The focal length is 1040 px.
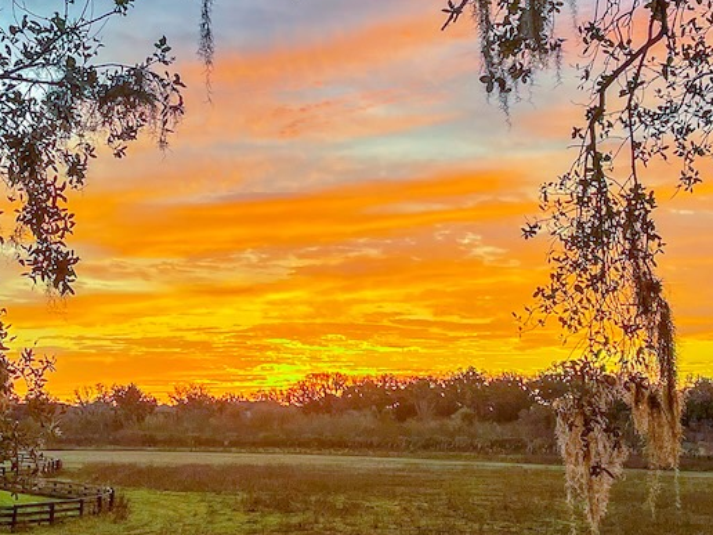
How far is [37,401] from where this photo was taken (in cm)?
821

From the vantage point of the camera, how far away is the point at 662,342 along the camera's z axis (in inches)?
278

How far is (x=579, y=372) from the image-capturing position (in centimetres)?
712

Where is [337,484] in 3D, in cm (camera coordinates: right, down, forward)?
(-90, 1074, 5298)

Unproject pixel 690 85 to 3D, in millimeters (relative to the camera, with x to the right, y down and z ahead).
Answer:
(2478, -1358, 7608)

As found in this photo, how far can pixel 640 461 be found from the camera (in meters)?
68.3

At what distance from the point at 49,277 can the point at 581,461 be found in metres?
4.01

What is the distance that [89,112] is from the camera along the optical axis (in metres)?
7.16

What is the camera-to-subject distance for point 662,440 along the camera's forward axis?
7.48 metres

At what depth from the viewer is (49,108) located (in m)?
7.26

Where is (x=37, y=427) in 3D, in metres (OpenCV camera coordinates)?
(-2.47, 1.23, 8.26)

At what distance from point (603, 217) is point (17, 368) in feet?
15.0

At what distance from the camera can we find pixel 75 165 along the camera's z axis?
752 cm

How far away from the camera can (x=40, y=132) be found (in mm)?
7388

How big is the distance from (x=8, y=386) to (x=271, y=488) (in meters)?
43.8
